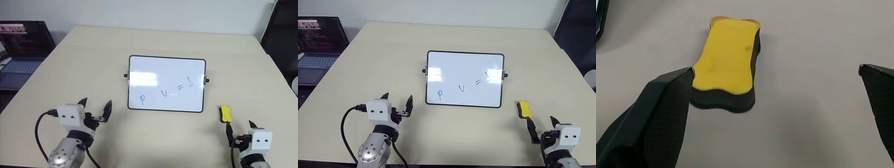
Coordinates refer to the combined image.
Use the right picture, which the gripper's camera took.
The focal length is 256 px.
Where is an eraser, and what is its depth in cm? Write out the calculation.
Location: (725, 61)
Opposite edges: (696, 61), (755, 67)
Size in pixels = sqrt((755 - 696)**2 + (67 - 61)**2) = 59 px
Actual size ~ 3.7 cm
Depth = focal length * actual size / size in pixels = 256 * 3.7 / 59 = 16.1 cm
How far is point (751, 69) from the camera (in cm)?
16.2
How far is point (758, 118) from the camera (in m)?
0.149
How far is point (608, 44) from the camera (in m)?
0.189
